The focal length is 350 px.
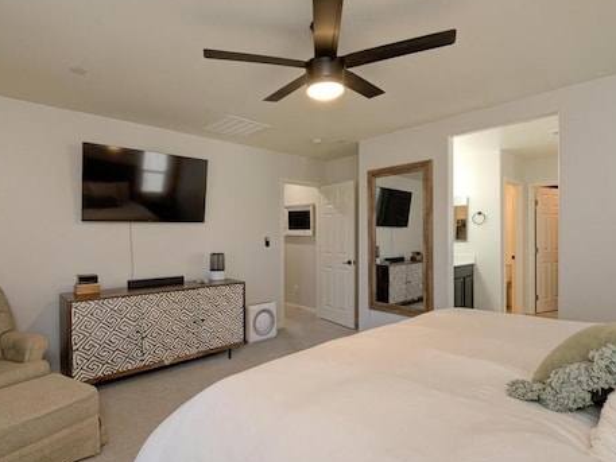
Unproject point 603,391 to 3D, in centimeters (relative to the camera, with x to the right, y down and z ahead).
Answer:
(87, 48, 111)

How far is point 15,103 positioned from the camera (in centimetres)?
292

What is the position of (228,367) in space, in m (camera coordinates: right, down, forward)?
(-0.81, 1.36, 3.52)

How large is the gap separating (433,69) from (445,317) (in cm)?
174

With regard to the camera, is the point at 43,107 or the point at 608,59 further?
the point at 43,107

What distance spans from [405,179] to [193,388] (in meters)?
3.11

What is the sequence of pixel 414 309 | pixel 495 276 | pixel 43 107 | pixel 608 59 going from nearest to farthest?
pixel 608 59
pixel 43 107
pixel 414 309
pixel 495 276

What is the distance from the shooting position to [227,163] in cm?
448

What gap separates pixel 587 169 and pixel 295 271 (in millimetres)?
4333

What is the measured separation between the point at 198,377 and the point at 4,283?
185cm

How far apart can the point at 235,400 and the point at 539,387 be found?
99 centimetres

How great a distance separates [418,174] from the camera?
4035 mm

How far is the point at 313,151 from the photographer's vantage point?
16.7 ft

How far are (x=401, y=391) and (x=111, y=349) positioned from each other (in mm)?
2641

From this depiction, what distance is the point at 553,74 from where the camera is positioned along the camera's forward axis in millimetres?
2751

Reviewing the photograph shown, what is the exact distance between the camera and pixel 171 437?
3.90 ft

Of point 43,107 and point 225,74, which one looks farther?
point 43,107

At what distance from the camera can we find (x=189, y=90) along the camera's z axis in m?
2.83

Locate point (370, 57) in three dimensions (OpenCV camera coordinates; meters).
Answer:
(0.30, -0.87, 1.78)

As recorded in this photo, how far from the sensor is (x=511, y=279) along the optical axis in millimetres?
5770

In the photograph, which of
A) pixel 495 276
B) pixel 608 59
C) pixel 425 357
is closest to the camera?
pixel 425 357

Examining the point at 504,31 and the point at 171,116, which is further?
the point at 171,116

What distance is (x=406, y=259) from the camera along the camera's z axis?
4.20m
